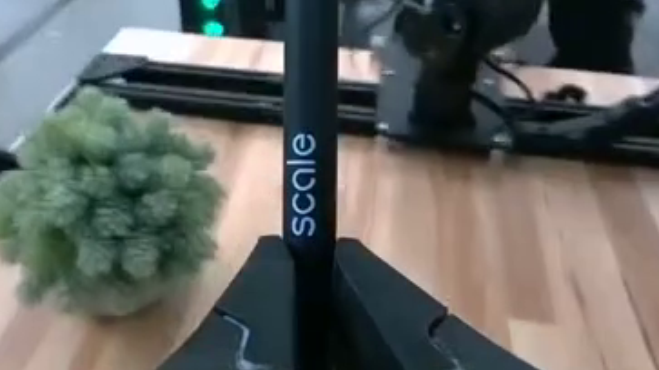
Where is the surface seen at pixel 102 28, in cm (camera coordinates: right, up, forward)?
(-104.7, 72.3, 260.6)

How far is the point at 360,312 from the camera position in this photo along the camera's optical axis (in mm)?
77

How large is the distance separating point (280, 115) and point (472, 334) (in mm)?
519

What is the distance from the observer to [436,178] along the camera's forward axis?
53.7 centimetres

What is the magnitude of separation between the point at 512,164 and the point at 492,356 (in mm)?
518

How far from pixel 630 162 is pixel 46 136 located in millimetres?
500

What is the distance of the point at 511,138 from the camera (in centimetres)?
55.4

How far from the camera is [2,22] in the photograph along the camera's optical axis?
2613 mm

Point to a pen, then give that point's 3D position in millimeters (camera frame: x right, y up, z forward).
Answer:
(302,109), at (-5, 12, 97)

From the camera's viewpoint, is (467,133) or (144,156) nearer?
(144,156)

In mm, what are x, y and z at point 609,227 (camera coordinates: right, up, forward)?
(225, -34, 499)

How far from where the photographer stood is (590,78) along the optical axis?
687 millimetres

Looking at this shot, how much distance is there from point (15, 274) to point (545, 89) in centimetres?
52.9

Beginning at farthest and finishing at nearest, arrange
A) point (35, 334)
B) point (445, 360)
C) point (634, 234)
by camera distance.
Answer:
1. point (634, 234)
2. point (35, 334)
3. point (445, 360)

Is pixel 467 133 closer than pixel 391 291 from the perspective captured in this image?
No

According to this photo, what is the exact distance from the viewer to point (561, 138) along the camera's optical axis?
0.560 metres

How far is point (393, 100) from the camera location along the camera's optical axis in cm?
59.0

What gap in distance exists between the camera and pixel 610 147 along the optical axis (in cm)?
56.1
